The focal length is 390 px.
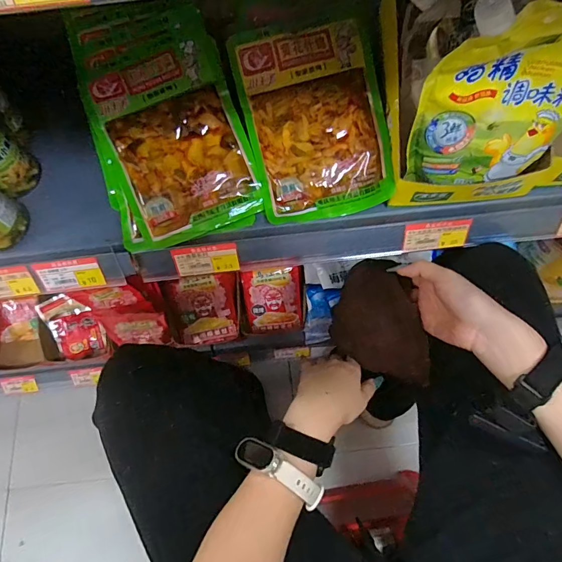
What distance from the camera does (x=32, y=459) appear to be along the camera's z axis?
2.637 feet

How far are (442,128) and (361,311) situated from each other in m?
0.21

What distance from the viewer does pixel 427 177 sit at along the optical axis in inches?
15.18

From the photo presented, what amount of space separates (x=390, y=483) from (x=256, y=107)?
27.35 inches

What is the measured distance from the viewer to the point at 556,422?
32.1 cm

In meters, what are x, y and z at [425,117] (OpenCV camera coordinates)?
(0.125, -0.141, 0.335)

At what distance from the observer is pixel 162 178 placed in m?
0.39

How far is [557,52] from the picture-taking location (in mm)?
289

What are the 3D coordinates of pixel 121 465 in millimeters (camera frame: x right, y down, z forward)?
(-159, 184, 387)

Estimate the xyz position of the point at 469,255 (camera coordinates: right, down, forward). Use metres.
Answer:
(0.219, -0.029, 0.451)

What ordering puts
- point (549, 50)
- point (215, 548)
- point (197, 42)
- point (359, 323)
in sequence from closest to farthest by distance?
1. point (549, 50)
2. point (215, 548)
3. point (197, 42)
4. point (359, 323)

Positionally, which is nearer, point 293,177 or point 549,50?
point 549,50

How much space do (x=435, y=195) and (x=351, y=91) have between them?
0.442ft

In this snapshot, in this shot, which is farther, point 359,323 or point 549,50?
point 359,323

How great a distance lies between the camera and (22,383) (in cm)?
73.8

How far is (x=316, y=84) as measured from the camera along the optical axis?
392mm

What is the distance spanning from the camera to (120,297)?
25.97 inches

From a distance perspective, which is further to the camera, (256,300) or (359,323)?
(256,300)

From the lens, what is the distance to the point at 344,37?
38.6cm

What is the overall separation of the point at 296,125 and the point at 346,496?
0.66 meters

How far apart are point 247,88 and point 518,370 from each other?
14.43 inches

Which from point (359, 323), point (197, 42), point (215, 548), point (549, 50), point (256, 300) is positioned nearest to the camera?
point (549, 50)

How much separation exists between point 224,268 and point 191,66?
0.21m
